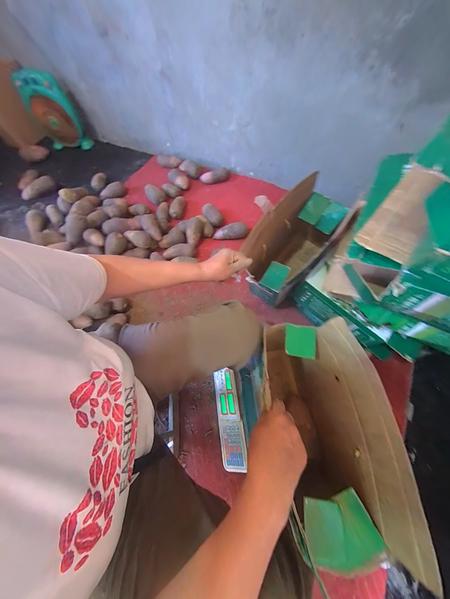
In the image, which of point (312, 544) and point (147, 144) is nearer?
point (312, 544)

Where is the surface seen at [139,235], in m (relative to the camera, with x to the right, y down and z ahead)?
(-0.391, -0.290, 0.870)

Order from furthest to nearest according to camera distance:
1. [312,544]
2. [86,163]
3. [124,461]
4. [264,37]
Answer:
[86,163]
[264,37]
[312,544]
[124,461]

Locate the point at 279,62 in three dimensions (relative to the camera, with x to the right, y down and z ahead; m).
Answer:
(0.202, -0.872, 0.702)

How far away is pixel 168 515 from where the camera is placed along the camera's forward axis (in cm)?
29.4

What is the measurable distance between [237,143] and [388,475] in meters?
1.321

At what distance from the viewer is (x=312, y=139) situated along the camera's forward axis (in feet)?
2.850

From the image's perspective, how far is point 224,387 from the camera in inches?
26.17

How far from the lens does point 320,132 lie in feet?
2.732

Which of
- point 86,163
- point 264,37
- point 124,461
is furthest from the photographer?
point 86,163

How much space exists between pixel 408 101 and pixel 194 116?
0.887 m

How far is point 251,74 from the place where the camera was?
2.503 feet

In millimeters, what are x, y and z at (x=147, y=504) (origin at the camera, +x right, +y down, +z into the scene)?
(-122, 323, 302)

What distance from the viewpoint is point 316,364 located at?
0.488 meters

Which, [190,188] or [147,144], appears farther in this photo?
[147,144]

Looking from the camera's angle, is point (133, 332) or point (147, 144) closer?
point (133, 332)

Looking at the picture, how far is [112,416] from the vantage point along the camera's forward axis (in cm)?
24.5

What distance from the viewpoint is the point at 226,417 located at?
631mm

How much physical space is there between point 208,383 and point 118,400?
49.7 cm

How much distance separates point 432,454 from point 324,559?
46.5 cm

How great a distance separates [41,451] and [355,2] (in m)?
1.172

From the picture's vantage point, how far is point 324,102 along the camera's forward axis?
745 mm

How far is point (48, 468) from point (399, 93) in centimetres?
118.1
